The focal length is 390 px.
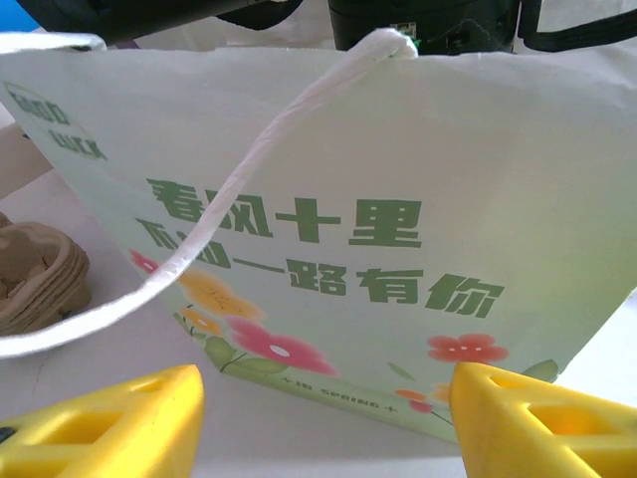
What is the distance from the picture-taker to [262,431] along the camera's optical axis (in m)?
0.278

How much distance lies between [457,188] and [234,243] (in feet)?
0.252

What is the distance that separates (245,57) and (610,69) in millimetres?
64

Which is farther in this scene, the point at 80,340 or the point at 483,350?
the point at 80,340

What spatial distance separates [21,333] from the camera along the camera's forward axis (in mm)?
314

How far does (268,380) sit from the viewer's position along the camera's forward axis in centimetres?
28.3

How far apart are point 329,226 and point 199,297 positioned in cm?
10.7

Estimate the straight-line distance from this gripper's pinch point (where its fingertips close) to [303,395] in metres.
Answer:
0.209

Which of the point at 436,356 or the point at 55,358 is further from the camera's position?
the point at 55,358

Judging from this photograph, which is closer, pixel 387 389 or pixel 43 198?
pixel 387 389

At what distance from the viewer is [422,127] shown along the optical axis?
0.077 metres

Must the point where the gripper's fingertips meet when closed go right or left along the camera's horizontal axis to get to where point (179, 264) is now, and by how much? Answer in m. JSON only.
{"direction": "left", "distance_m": 0.034}

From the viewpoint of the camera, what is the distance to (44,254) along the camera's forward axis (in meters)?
0.356

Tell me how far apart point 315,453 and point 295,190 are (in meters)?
0.226

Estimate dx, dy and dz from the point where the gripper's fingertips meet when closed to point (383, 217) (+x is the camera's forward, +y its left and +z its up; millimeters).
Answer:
(7, -15, 40)

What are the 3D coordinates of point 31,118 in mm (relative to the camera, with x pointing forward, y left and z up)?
(126, 93, 39)

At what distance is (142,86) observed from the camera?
93 mm

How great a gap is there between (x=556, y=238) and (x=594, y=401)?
3.7 centimetres

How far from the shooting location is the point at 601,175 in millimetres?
75

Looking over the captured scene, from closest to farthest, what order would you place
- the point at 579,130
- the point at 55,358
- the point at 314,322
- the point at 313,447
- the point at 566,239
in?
the point at 579,130, the point at 566,239, the point at 314,322, the point at 313,447, the point at 55,358

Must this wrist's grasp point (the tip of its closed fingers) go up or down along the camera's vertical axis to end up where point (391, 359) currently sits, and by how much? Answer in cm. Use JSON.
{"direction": "down", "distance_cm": 1.9}

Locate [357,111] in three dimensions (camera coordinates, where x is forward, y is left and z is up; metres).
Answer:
(0.078, -0.008, 0.025)

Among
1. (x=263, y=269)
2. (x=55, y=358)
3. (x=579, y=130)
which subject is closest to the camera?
(x=579, y=130)

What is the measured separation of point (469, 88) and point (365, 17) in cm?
6.0

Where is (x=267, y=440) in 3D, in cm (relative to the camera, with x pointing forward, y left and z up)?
(27.3, 3.6, -14.2)

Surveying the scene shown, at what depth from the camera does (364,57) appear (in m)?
0.066

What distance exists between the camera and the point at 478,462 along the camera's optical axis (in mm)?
79
